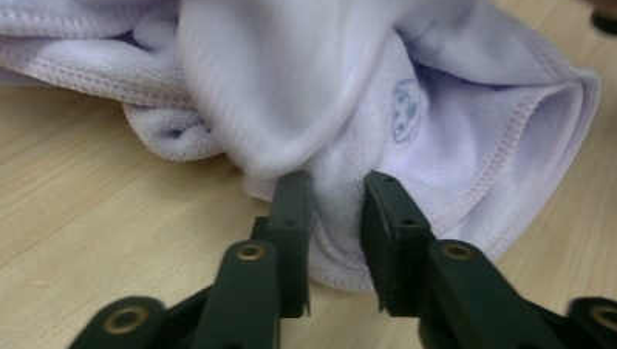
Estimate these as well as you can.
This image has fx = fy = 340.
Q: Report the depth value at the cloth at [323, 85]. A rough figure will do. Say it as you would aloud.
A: ninety-seven millimetres
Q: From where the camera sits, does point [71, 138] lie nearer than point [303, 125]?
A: no
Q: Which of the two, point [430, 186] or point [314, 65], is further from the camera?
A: point [430, 186]
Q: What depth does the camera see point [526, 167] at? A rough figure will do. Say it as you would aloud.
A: one hundred forty-three millimetres
